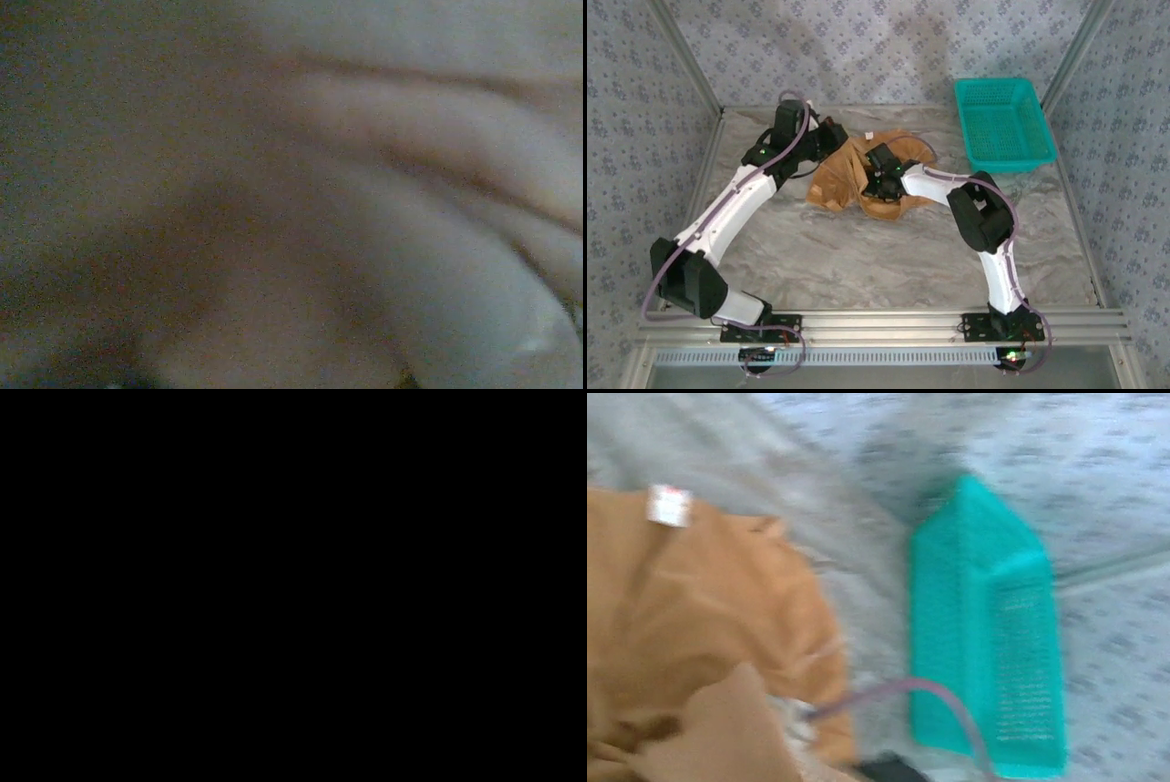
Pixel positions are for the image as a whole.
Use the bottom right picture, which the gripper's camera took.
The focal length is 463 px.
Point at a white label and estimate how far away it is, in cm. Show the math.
Position in the image: (668, 505)
Opposite edges: (646, 501), (689, 509)
Apparent size = √((689 - 646)² + (509 - 501)²) = 44 px
Real size ≈ 3.2 cm
Depth = focal length · real size / apparent size = 463 · 3.2 / 44 = 33.7 cm
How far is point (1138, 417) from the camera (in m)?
0.474
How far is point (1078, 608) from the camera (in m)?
0.790
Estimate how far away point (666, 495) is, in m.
0.351
